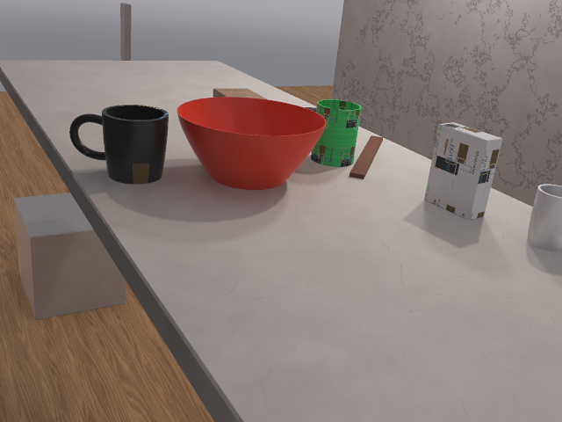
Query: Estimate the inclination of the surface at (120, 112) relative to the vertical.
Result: 1 degree
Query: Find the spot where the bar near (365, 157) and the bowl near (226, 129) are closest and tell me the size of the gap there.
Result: 7.1 centimeters
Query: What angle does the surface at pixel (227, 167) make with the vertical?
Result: 31 degrees
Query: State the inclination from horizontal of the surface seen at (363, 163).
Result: 1 degree
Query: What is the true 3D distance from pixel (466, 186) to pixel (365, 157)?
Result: 19.9 centimeters
